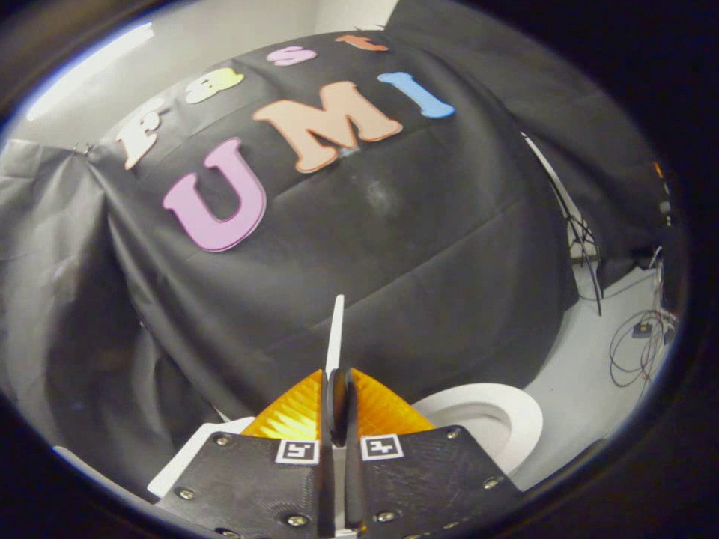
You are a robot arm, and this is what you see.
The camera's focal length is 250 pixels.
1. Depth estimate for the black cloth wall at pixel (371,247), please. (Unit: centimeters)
65.9 cm
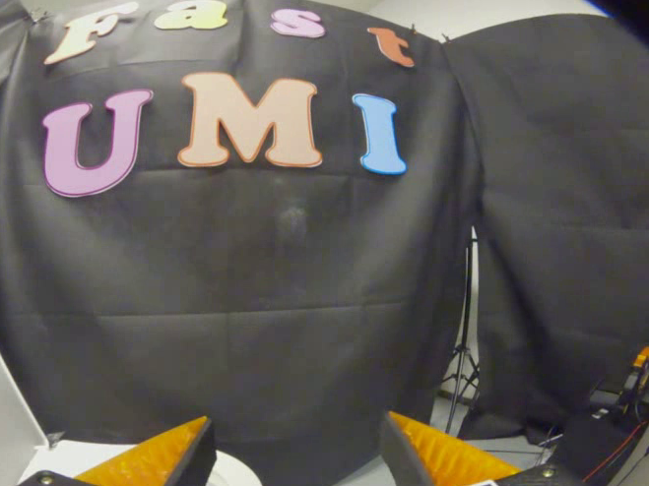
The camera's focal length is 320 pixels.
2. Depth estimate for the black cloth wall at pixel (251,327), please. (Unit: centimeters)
75.0 cm
